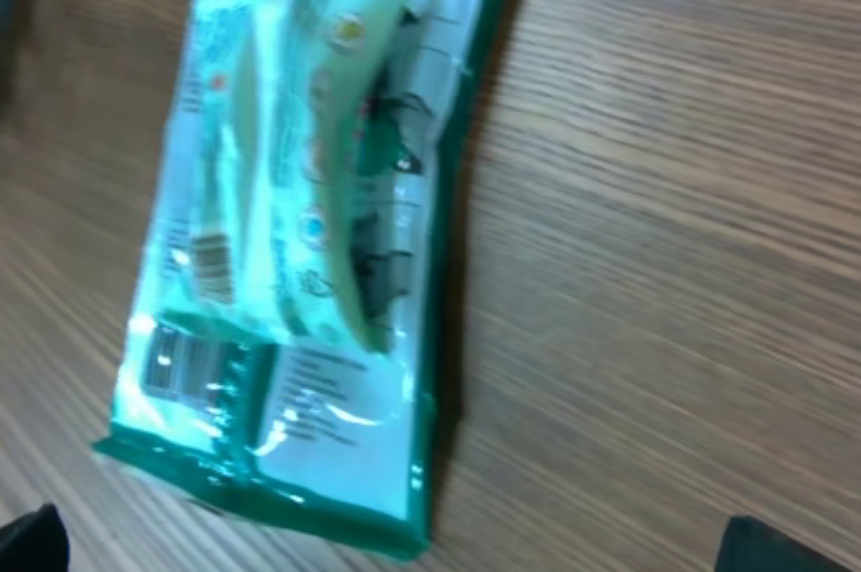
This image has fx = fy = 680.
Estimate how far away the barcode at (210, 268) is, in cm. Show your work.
True size: about 2.1 cm
Edge pixels: (207, 235), (214, 298)
Apparent size = sqrt((214 - 207)^2 + (298 - 235)^2) = 63 px
Distance from the camera = focal length * true size / apparent size = 680 * 2.1 / 63 = 22.7 cm
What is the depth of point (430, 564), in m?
0.21
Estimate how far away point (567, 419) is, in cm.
19.3
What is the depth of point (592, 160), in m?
0.19
